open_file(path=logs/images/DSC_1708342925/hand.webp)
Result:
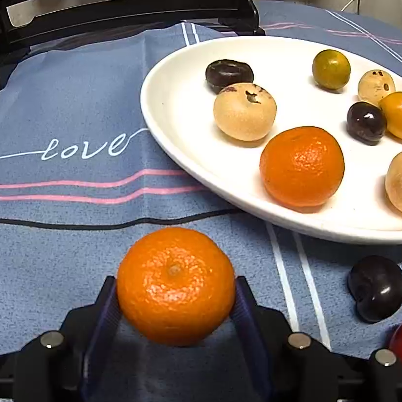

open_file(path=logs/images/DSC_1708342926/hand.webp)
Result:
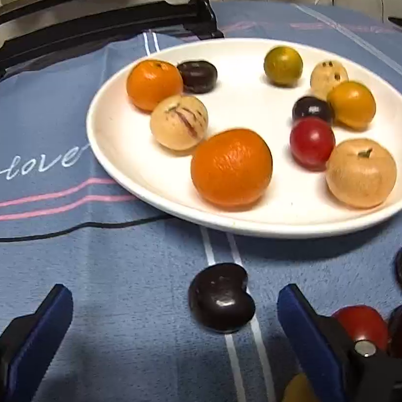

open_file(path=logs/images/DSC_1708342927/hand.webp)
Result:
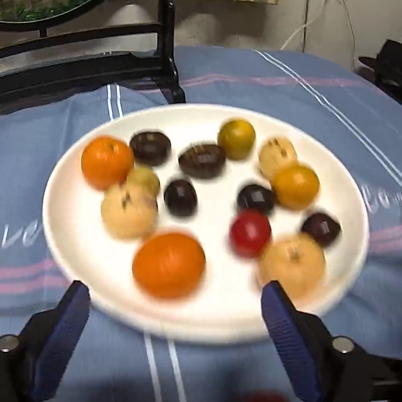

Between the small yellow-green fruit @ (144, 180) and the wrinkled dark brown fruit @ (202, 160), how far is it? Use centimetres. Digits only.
5.8

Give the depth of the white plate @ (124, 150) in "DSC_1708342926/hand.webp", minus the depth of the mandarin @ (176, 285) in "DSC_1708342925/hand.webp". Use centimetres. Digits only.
10.2

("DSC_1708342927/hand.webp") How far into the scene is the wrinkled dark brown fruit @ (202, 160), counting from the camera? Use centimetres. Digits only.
25.7

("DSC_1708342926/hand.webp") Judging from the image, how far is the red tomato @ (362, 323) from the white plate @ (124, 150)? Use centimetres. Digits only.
17.1

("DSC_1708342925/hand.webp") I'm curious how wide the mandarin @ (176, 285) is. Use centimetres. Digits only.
4.2

